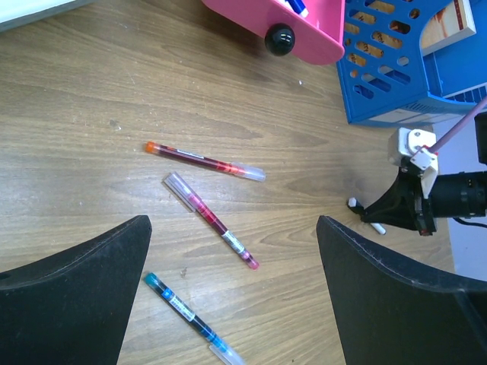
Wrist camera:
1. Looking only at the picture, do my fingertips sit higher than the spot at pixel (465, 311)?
Yes.
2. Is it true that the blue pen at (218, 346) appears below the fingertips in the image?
Yes.
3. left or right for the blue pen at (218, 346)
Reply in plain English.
To center on the blue pen at (218, 346), the arm must translate left.
